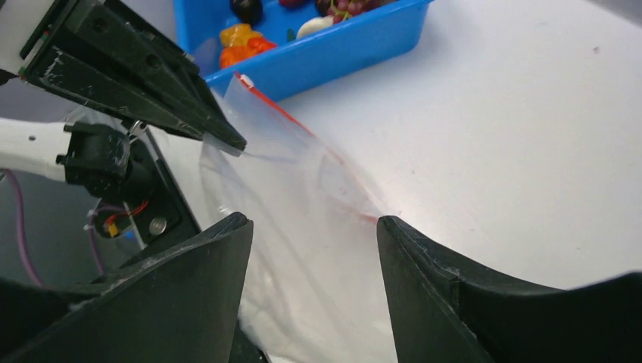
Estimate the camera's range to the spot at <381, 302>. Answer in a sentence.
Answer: The z-distance from the camera to the spot at <381, 302> is 41.5 centimeters.
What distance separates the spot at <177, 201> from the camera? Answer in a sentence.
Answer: Seen from the camera, the spot at <177, 201> lies at a depth of 52.5 centimeters.
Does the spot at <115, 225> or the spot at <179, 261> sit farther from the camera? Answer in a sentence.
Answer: Of the spot at <115, 225> and the spot at <179, 261>, the one farther from the camera is the spot at <115, 225>.
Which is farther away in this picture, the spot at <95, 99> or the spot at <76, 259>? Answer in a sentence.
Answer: Out of the spot at <95, 99> and the spot at <76, 259>, the one further from the camera is the spot at <76, 259>.
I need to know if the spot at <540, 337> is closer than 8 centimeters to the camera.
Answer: Yes.
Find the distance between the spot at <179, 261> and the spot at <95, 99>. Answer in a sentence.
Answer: The distance separating the spot at <179, 261> and the spot at <95, 99> is roughly 16.6 centimeters.
